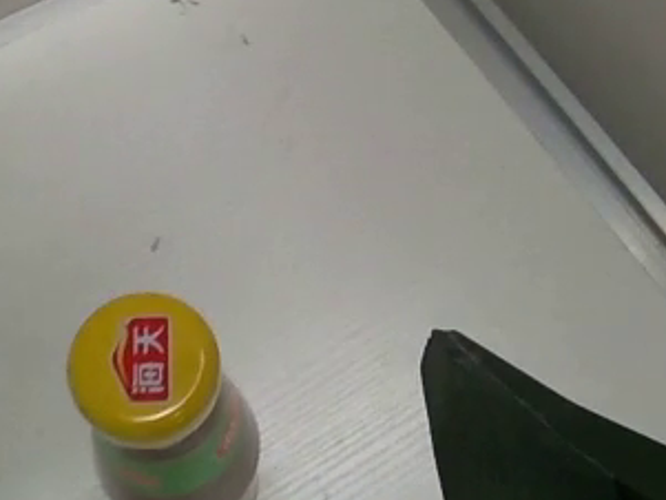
Please tell me the depth of the point at (379, 386) as seen from the camera. Use millimetres. -> 383
Please tell me the depth of the point at (423, 198) as seen from the camera. Use millimetres. -> 422
Please tell me the depth of the point at (153, 483) as seen from the camera. Use millimetres. -> 216
Please tell me the depth of the point at (423, 111) as seen from the camera. Use millimetres. -> 441
Please tell me the depth of the point at (306, 271) as seen from the camera. Use millimetres. -> 401
Please tell me the depth of the point at (452, 315) as seen from the camera. Use millimetres. -> 400
does the point at (633, 321) sit further than 240 mm away from the lens
(Y/N) -> Y
